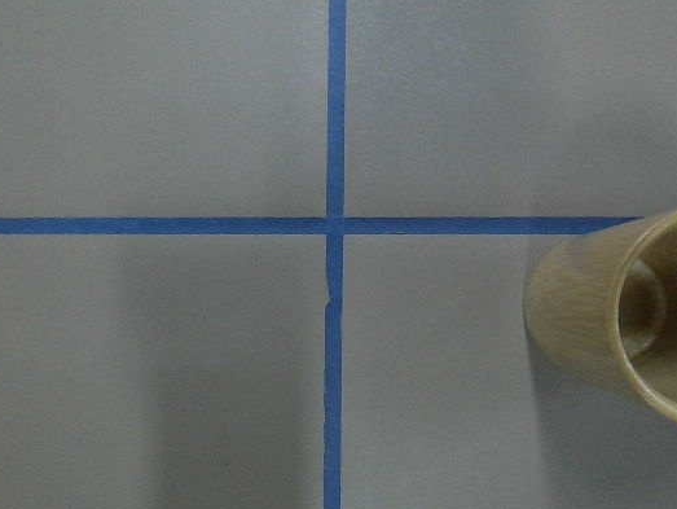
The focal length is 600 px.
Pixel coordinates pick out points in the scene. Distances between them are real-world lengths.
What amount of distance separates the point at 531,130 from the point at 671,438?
193mm

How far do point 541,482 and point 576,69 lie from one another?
23.8 centimetres

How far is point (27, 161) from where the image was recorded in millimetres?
364

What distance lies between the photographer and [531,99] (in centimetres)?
34.6

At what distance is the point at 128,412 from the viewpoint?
35.3 cm

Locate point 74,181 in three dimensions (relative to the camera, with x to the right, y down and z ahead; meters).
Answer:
(-0.156, -0.043, 0.361)

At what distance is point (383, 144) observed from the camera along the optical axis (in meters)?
0.350

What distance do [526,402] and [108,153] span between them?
0.933 feet

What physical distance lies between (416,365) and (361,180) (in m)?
0.112

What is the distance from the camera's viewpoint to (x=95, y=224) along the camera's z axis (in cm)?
35.9

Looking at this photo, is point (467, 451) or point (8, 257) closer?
point (467, 451)

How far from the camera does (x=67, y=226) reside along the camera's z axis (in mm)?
360

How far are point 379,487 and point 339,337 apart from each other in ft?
0.294

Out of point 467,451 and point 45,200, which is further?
point 45,200

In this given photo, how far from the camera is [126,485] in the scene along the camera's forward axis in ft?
1.152

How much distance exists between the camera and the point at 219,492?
34.7cm

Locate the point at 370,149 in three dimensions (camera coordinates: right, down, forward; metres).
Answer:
(0.019, -0.061, 0.351)

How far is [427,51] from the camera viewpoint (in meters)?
0.351

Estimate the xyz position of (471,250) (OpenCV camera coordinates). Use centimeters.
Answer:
(7.7, -0.2, 34.4)

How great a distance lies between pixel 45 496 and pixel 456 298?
0.269 meters
